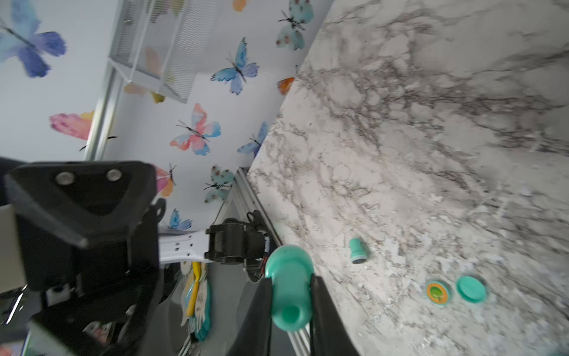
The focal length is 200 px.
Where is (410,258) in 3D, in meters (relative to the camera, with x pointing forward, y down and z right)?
(0.287, 0.110, 0.179)

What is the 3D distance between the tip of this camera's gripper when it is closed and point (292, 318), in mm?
15

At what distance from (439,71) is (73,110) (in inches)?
29.17

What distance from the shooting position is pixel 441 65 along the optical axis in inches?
12.12

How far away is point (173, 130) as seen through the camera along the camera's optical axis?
577 millimetres

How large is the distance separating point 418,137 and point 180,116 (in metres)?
0.579

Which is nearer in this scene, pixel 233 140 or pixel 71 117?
pixel 71 117

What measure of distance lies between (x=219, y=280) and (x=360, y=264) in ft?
1.695

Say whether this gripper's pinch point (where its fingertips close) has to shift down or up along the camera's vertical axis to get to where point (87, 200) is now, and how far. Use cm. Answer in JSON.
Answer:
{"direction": "up", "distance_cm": 3.9}

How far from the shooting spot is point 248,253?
18.31 inches

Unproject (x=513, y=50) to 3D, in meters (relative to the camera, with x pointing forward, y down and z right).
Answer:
(0.250, -0.148, 0.287)

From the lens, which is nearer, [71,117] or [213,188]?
[71,117]

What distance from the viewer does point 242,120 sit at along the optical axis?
659 millimetres

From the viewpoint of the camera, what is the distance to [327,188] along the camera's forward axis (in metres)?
0.423

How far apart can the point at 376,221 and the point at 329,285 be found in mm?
146

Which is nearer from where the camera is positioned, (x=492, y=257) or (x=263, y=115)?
(x=492, y=257)

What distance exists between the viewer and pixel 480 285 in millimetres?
228

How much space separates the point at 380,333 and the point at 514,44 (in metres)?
0.403

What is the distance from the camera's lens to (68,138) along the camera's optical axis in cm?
47.4

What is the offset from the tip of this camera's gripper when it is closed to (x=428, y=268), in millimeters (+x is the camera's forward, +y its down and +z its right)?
(174, 65, 192)

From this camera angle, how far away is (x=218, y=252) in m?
0.406

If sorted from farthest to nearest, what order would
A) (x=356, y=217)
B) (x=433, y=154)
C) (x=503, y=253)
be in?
1. (x=356, y=217)
2. (x=433, y=154)
3. (x=503, y=253)

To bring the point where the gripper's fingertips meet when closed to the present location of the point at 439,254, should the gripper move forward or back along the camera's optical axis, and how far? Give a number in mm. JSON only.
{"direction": "forward", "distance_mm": 168}

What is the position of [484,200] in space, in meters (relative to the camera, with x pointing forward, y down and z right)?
(0.242, 0.027, 0.242)

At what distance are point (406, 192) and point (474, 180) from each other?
7.9 cm

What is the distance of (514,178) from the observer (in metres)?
0.228

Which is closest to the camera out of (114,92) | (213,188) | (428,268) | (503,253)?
(503,253)
